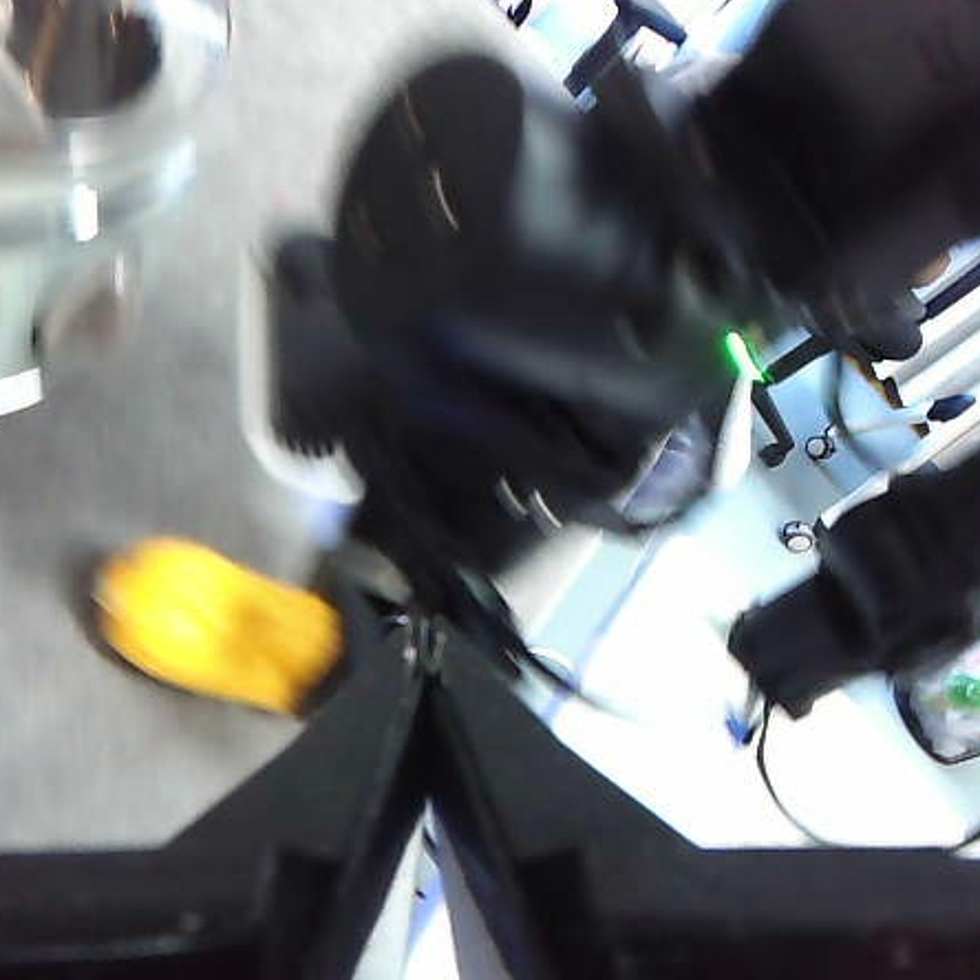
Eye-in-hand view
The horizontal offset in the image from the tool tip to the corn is 7cm left.
